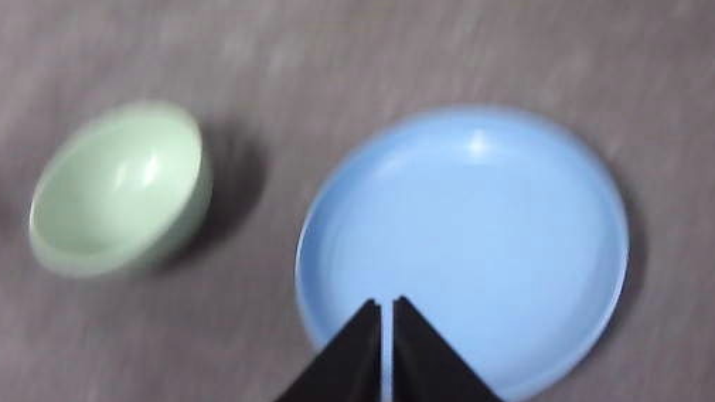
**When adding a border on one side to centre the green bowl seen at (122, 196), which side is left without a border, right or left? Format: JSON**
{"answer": "right"}

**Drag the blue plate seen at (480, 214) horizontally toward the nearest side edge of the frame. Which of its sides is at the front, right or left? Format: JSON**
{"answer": "right"}

